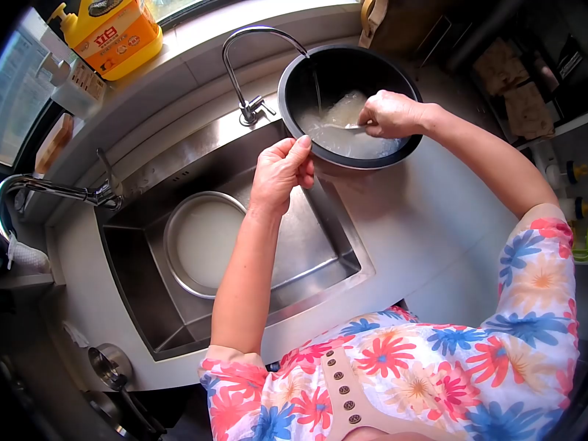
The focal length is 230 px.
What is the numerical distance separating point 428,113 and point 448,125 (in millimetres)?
29

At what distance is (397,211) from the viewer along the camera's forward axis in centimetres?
43.4

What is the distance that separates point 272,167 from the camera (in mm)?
269

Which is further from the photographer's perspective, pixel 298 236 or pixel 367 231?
pixel 298 236

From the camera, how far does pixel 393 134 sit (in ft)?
0.861

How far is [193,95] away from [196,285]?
47.1 cm

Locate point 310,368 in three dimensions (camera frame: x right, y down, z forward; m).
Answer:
(0.018, 0.193, 0.250)

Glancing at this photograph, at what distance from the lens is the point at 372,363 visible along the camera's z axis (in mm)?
210

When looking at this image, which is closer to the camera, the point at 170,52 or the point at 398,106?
the point at 398,106

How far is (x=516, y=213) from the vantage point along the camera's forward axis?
171 mm

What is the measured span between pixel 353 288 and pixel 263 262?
227 mm

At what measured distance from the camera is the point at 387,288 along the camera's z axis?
42.6 cm

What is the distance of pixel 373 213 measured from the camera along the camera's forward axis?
43.5cm

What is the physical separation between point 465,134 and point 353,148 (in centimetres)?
20.9

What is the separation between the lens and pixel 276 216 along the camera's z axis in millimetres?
287

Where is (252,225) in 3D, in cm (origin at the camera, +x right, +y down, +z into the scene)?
(-5.1, 0.6, 27.3)

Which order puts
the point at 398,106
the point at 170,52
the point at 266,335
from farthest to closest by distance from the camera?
the point at 266,335
the point at 170,52
the point at 398,106

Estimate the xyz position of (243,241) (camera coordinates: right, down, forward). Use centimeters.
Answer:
(-6.2, 2.5, 27.3)

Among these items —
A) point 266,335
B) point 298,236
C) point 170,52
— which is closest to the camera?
point 170,52

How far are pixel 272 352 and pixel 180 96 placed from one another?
1.888 ft

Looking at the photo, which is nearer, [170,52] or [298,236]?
[170,52]

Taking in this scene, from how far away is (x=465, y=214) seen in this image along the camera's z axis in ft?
1.381

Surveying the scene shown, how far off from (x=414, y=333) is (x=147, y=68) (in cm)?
60.5
